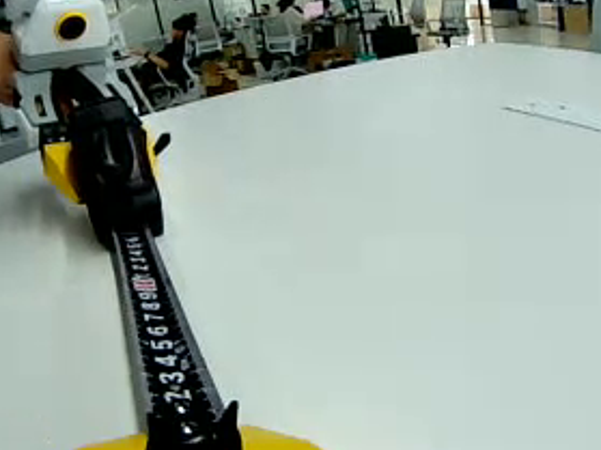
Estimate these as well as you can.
The distance from the camera to point (95, 67) is thirty-two centimetres.
The photo places point (535, 420) at a depth of twelve centimetres.
Measured from the camera, point (511, 442) is eleven centimetres away.
The straight-line distance between point (291, 63) and point (455, 412) is five hundred five centimetres.
The depth at point (20, 39) is twenty-eight centimetres.
Measured from the camera, the closer of point (291, 63) and point (455, 412) is point (455, 412).
Point (233, 287) sits twenty-one centimetres from the camera.
